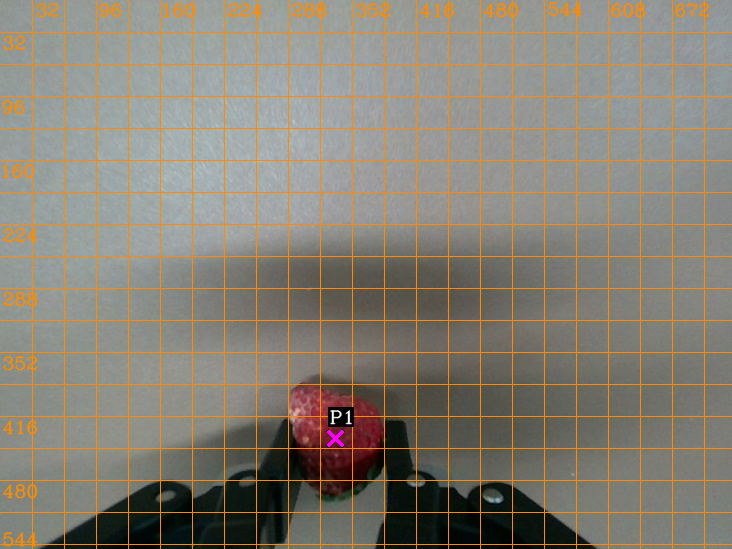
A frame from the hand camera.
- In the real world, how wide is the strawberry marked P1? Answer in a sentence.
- Width-wise, the strawberry marked P1 comes in at 28 millimeters.
